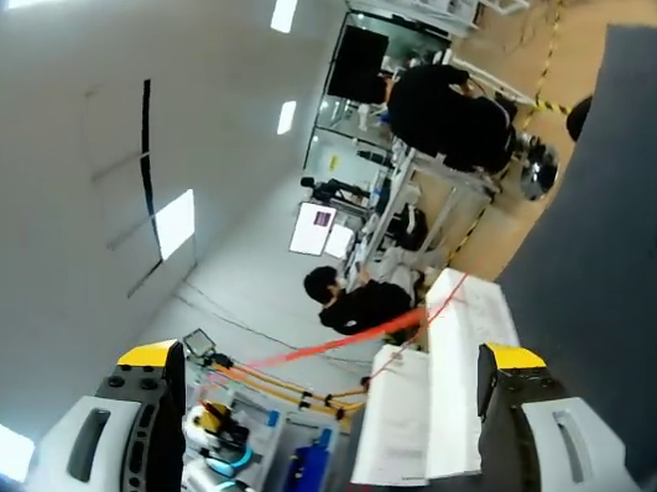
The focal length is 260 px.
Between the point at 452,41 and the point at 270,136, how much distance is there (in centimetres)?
426.0

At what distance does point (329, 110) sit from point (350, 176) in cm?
160.5

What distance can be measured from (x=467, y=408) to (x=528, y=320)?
0.160m

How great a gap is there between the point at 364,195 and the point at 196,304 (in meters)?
2.552

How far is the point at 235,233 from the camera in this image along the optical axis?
392.7 centimetres

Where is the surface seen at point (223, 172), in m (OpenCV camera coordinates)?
(-1.337, -0.921, 3.028)

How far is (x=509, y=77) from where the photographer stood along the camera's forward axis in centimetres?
155.9

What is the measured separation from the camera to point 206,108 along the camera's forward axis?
210.2 cm

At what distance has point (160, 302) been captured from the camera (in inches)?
100.12

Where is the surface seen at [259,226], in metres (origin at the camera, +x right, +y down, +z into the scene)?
(-1.145, -0.311, 4.205)

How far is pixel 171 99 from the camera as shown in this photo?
158.4 centimetres

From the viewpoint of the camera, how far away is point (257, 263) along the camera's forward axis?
3.549m

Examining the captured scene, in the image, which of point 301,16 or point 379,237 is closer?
point 379,237

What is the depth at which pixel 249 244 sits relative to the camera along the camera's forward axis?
382.3 cm

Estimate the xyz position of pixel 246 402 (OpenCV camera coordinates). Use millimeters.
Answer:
(-726, 1398, 1941)

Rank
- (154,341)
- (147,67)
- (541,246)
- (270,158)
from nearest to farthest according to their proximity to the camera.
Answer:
(541,246) < (147,67) < (154,341) < (270,158)

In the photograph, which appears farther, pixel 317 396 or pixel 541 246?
pixel 317 396

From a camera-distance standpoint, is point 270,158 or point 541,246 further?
point 270,158

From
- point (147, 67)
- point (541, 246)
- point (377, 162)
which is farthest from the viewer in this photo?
point (377, 162)

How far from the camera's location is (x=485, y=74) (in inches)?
44.44

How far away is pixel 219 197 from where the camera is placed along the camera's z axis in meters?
3.183

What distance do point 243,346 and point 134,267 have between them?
137.2cm

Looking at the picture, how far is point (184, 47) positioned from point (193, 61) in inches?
7.70
